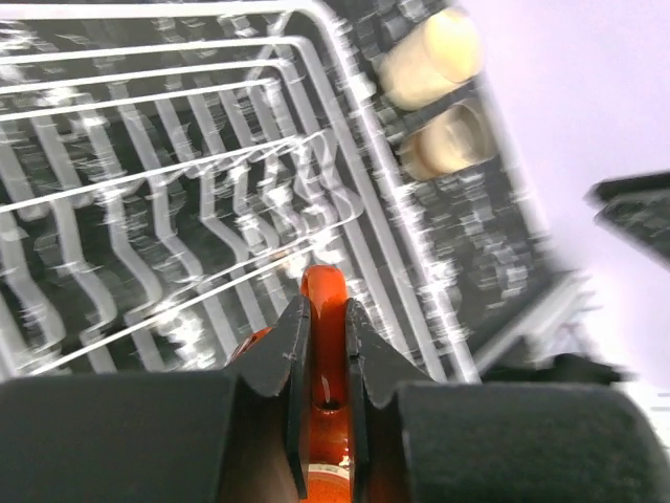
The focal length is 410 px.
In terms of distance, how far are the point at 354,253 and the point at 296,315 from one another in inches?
13.38

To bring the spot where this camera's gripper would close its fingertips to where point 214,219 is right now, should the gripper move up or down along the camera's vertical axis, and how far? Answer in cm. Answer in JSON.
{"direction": "up", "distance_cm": 5.2}

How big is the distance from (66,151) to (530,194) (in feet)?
2.188

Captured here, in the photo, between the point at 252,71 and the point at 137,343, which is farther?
the point at 252,71

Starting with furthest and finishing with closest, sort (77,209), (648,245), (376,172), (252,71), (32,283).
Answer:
(376,172), (252,71), (77,209), (32,283), (648,245)

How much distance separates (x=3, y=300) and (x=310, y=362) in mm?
276

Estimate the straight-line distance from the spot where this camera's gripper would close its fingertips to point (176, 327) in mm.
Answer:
238

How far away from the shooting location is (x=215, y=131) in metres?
0.389

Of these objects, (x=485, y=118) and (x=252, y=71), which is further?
(x=485, y=118)

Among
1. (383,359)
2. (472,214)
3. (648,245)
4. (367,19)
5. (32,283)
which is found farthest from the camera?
(472,214)

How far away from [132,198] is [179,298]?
92 mm

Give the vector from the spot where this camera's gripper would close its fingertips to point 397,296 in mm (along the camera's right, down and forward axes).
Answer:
(74, 29, 337)

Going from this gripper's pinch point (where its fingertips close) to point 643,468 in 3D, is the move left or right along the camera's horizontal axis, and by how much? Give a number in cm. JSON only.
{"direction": "right", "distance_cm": 2.5}

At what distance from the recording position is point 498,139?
2.190 feet

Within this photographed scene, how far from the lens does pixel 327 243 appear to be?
1.450 ft

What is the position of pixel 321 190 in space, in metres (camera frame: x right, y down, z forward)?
(-0.016, -0.072, 0.449)

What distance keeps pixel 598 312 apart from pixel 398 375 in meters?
0.803

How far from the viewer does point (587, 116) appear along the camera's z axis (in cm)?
62.0

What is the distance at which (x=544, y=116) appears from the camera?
2.177 feet

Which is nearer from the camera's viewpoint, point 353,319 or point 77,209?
point 353,319

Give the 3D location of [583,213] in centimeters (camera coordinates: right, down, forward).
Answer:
(41.6, -7.1, 68.1)

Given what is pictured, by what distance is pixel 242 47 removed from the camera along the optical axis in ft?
1.383

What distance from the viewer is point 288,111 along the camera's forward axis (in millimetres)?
441

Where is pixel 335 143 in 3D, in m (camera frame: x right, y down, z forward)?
(-0.001, -0.129, 0.471)

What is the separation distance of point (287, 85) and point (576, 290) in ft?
2.007

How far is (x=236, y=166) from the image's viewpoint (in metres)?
0.396

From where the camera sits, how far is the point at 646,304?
667 mm
